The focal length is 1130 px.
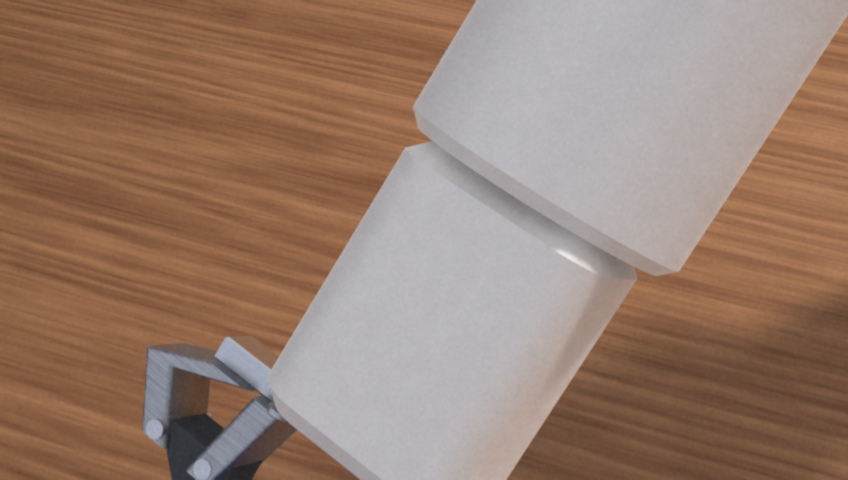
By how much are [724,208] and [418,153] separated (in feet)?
0.982

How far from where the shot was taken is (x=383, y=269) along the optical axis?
0.218m

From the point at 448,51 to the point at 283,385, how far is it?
75 millimetres

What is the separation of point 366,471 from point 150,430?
63 millimetres

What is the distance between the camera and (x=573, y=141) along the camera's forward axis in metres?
0.203

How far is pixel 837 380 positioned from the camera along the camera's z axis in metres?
0.424

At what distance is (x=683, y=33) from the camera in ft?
0.653

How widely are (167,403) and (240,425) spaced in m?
0.020

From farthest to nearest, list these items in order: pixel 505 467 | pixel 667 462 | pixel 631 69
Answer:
pixel 667 462, pixel 505 467, pixel 631 69

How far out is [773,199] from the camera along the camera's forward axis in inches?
19.36

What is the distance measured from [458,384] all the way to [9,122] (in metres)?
0.390

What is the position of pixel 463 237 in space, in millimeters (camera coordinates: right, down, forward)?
(7, 0, 212)

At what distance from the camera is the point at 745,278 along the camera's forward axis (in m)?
0.460

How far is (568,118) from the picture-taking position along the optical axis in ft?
0.664

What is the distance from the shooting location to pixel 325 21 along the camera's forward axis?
0.588 meters

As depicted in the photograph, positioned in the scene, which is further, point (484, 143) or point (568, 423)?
point (568, 423)

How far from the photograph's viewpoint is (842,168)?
0.505m

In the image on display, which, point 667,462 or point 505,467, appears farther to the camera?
point 667,462

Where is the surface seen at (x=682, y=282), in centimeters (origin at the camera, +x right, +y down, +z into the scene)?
(10.5, 1.7, 45.9)

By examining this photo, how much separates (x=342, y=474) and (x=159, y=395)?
0.153m

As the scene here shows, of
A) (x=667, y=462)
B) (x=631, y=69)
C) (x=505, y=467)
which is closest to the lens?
(x=631, y=69)

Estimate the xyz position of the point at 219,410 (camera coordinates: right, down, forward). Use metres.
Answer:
(-0.076, 0.063, 0.418)
